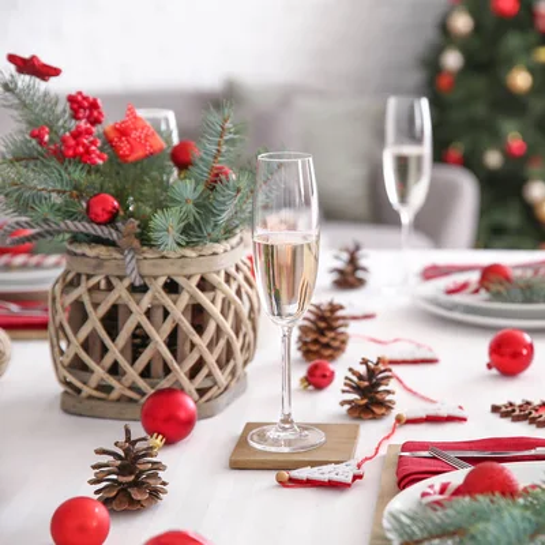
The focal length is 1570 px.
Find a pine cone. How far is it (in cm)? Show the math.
Pixel: (128, 476)
Edges: (126, 510), (130, 427)
Size in pixels = √((130 − 126)² + (510 − 427)²) = 83 px
Real size ≈ 5.9 cm
Distance from the camera = focal length × real size ÷ size in pixels = 1570 × 5.9 ÷ 83 = 111.6 cm
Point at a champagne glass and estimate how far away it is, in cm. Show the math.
Pixel: (285, 274)
Edges: (285, 151), (285, 451)
Size in pixels = 451 − 151 = 300 px
Real size ≈ 22.2 cm
Distance from the camera = focal length × real size ÷ size in pixels = 1570 × 22.2 ÷ 300 = 116.2 cm
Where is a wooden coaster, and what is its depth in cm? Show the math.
Pixel: (299, 459)
Edges: (230, 457), (356, 442)
Size in pixels = √((356 − 230)² + (457 − 442)²) = 127 px
Real size ≈ 9.7 cm
Distance from the camera = focal length × real size ÷ size in pixels = 1570 × 9.7 ÷ 127 = 119.9 cm
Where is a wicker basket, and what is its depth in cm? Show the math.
Pixel: (151, 327)
Edges: (51, 346), (258, 308)
Size in pixels = √((258 − 51)² + (346 − 308)²) = 210 px
Real size ≈ 17.3 cm
Distance from the camera = focal length × real size ÷ size in pixels = 1570 × 17.3 ÷ 210 = 129.3 cm
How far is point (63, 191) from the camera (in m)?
1.280
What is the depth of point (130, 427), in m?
1.285
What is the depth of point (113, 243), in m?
1.290
